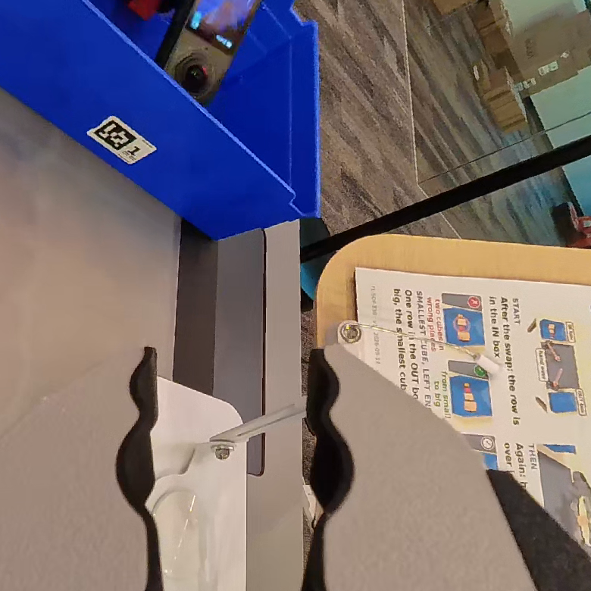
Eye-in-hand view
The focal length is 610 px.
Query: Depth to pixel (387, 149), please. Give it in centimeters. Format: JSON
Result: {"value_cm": 330.2}
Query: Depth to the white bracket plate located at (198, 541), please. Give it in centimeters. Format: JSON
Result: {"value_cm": 41.8}
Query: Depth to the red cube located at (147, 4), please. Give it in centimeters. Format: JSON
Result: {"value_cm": 53.9}
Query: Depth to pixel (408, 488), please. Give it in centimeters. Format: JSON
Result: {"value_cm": 8.7}
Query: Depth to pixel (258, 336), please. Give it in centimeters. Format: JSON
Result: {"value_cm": 58.1}
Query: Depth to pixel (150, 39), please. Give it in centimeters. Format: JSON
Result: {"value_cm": 56.0}
